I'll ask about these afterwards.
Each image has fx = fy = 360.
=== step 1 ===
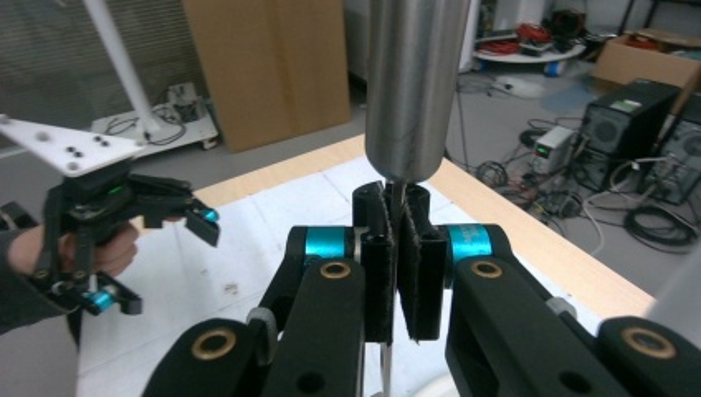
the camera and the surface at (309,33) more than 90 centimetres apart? yes
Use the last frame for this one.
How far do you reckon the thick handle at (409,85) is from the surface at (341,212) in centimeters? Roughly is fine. 48
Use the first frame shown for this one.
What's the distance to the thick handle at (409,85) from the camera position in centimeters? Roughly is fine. 8
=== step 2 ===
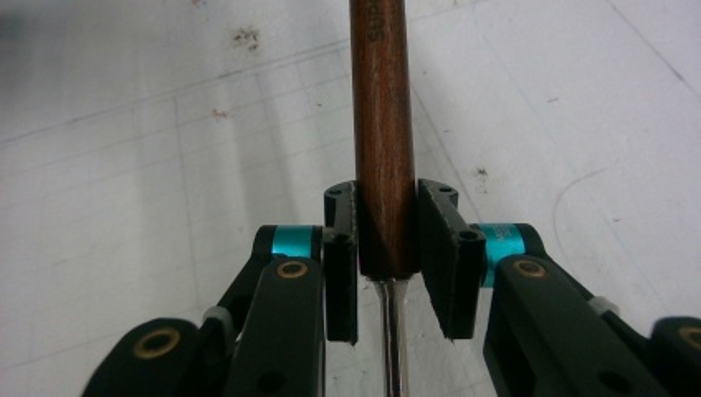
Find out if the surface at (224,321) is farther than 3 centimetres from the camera yes
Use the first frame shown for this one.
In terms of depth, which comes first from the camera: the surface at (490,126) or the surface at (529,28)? surface at (490,126)
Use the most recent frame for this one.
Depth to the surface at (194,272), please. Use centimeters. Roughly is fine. 16
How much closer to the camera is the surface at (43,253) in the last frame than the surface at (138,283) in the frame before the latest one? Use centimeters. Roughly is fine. 30
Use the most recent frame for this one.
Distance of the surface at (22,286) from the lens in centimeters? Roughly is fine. 16
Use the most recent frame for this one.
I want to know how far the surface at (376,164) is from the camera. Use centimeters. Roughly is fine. 9
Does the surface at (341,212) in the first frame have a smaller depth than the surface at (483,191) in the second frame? no
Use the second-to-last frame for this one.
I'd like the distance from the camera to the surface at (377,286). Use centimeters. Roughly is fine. 8
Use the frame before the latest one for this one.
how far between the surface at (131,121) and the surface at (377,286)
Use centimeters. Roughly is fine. 257
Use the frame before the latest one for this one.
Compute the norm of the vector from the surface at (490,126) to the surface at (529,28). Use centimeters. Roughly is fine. 111
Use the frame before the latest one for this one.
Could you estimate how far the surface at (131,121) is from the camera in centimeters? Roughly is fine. 220
